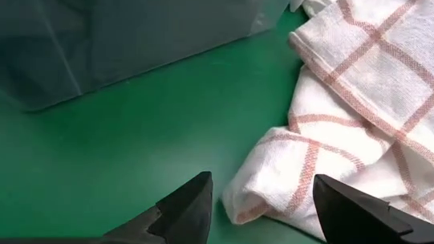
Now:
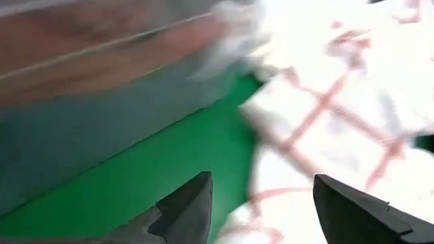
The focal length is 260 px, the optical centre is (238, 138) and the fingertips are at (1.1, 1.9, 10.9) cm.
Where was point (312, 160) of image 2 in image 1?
[354, 95]
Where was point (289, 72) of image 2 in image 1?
[343, 1]
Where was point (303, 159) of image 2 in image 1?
[345, 93]
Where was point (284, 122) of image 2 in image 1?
[330, 54]
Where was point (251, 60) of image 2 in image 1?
out of view
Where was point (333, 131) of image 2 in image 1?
[379, 67]
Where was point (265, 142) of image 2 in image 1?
[308, 73]
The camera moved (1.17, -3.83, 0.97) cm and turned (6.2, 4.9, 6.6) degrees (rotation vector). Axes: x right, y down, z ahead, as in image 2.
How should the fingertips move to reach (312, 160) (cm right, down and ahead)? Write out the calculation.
Match in image 1: (354, 95)
Lens distortion: small
Without the rotation = (354, 95) rotated by (-6.2, -4.9, -6.6) degrees = (323, 113)
Shift in y = 113 - 160 = -47 px
Pixels from centre = 113 - 138 = -25 px
Depth = (focal length * move down - pixels from centre * move ahead) / shift = (260 * (-3.83) - (-25) * 0.97) / (-47) = (-995.8 - (-24.25)) / (-47) = -971.55 / (-47) = 20.7 cm
Right of the camera = (x - centre x) * depth / focal length = (312 - 238) * 20.7 / 260 = 5.9 cm
Down from the camera = (y - centre y) * depth / focal length = (160 - 138) * 20.7 / 260 = 1.8 cm
From the fingertips = (right, down, depth) - fingertips = (5.9, 1.8, 20.7) - (1.1, 1.9, 10.9) = (4.8, -0.1, 9.8) cm
Would the fingertips close on that exact spot? no
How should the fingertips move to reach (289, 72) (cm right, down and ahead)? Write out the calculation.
Match in image 1: (343, 1)
Lens distortion: small
Without the rotation = (343, 1) rotated by (-6.2, -4.9, -6.6) degrees = (300, 29)
Shift in y = 29 - 72 = -43 px
Pixels from centre = 29 - 138 = -109 px
Depth = (focal length * move down - pixels from centre * move ahead) / shift = (260 * (-3.83) - (-109) * 0.97) / (-43) = (-995.8 - (-105.73)) / (-43) = -890.07 / (-43) = 20.7 cm
Right of the camera = (x - centre x) * depth / focal length = (289 - 238) * 20.7 / 260 = 4.1 cm
Down from the camera = (y - centre y) * depth / focal length = (72 - 138) * 20.7 / 260 = -5.3 cm
From the fingertips = (right, down, depth) - fingertips = (4.1, -5.3, 20.7) - (1.1, 1.9, 10.9) = (3.0, -7.2, 9.8) cm
Would the fingertips close on that exact spot? no
